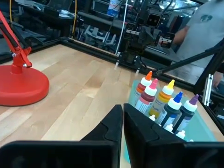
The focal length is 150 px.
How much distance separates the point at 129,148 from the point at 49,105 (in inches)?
11.79

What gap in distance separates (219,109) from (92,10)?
3.465ft

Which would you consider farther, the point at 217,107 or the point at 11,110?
the point at 217,107

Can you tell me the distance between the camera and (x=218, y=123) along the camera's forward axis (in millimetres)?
523

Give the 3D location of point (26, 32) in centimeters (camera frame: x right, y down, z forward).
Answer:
(-189.8, -113.3, 329.1)

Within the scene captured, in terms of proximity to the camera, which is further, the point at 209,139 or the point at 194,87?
the point at 194,87

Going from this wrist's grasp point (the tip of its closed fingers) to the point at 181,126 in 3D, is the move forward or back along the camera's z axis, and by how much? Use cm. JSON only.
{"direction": "forward", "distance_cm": 21.4}

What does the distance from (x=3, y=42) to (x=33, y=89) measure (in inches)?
120.57

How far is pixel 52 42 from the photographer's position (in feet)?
2.304

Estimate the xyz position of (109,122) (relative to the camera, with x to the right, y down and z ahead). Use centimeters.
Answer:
(-0.1, 1.9, 7.4)

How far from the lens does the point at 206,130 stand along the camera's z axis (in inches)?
13.63

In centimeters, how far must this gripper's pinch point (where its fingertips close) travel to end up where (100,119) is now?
25.7

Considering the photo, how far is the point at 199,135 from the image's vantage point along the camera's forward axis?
0.367m

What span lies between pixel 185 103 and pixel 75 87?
0.295m

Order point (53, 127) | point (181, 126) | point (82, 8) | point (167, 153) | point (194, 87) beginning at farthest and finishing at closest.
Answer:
point (82, 8) → point (194, 87) → point (181, 126) → point (53, 127) → point (167, 153)

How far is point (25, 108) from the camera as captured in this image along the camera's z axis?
310 millimetres

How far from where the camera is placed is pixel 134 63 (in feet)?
2.495

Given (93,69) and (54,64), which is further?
(93,69)

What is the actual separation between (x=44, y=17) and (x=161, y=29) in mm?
1992

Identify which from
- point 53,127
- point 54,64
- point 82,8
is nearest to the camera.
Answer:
point 53,127

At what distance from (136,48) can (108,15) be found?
0.584 meters

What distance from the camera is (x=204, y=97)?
65.1 centimetres

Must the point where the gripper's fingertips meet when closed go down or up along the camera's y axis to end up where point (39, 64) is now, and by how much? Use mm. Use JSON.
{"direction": "up", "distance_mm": 87}

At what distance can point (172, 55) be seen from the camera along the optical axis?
1.116 meters

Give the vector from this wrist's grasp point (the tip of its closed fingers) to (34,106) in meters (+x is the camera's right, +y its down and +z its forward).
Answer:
(-0.176, 0.028, 0.214)

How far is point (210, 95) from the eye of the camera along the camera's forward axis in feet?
2.202

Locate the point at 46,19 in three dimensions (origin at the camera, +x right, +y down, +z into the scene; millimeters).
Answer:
(-930, -917, 2116)
